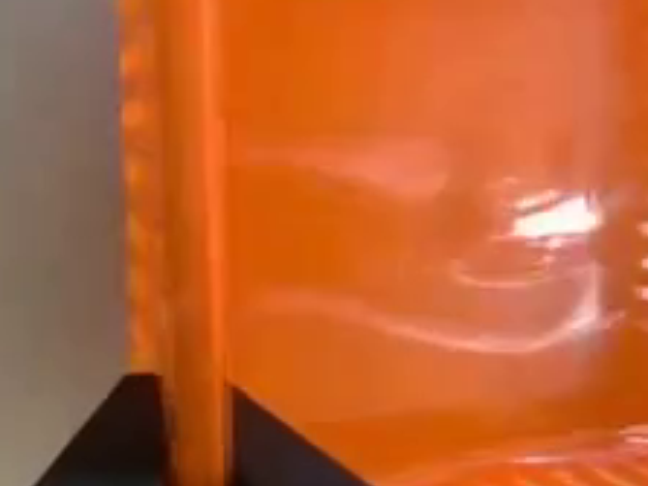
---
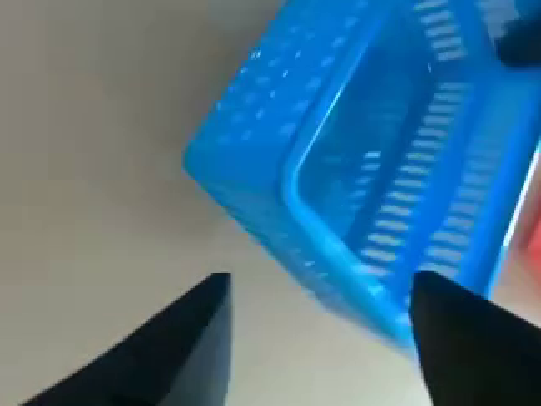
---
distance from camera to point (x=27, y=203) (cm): 17.8
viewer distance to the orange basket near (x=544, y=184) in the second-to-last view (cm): 17.7
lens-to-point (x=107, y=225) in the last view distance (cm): 19.2
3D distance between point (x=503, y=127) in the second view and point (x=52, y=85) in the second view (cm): 16.8
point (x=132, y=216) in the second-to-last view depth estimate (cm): 13.5
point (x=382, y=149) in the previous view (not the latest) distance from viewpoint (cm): 16.4
